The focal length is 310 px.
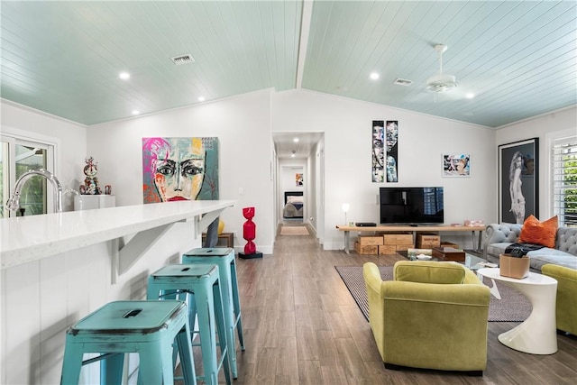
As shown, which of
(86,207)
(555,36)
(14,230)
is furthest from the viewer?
(86,207)

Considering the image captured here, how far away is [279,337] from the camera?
2.48m

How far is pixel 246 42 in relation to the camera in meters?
3.85

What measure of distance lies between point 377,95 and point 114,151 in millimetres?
5022

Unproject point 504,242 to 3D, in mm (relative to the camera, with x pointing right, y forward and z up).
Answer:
(3367, 4809, -787)

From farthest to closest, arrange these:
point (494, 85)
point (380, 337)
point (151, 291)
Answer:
point (494, 85) > point (380, 337) > point (151, 291)

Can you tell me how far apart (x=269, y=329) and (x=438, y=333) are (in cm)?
133

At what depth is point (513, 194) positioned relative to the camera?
5.79 meters

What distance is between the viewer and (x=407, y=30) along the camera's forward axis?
11.2 feet

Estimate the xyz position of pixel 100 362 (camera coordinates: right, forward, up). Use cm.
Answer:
(-74, 122, -68)

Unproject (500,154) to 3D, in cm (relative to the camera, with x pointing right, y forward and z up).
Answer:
(425, 617, 76)

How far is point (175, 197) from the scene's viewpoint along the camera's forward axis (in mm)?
5688

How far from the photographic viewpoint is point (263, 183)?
5832mm

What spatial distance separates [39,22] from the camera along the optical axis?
2658 mm

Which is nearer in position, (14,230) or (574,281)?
(14,230)

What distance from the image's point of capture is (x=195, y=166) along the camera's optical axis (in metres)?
5.74

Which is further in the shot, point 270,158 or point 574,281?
point 270,158

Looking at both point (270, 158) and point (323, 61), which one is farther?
point (270, 158)

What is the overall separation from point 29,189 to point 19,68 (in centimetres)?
191

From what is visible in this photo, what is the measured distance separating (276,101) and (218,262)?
4.80m

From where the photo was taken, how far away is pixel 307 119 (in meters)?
6.22

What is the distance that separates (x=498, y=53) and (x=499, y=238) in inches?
111

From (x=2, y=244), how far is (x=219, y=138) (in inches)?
214
